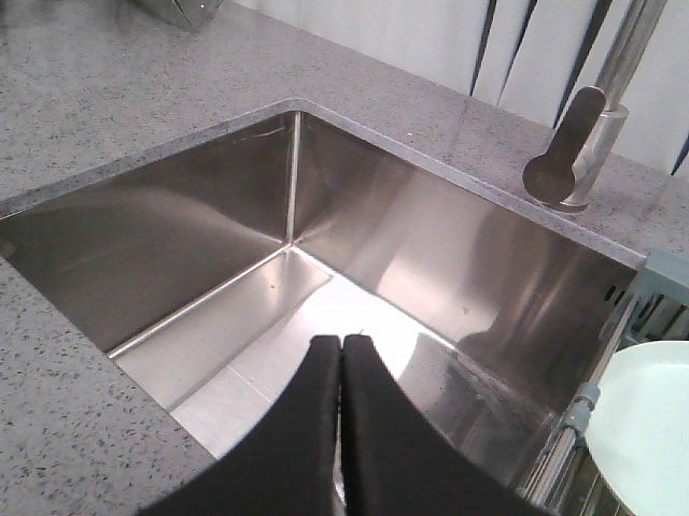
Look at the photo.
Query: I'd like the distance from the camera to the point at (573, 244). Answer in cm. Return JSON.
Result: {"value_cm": 46.4}
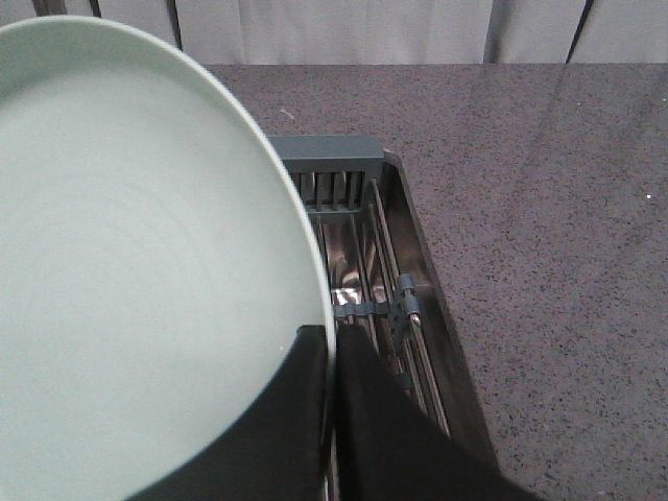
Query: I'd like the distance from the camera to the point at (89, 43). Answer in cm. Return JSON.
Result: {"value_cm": 13.7}
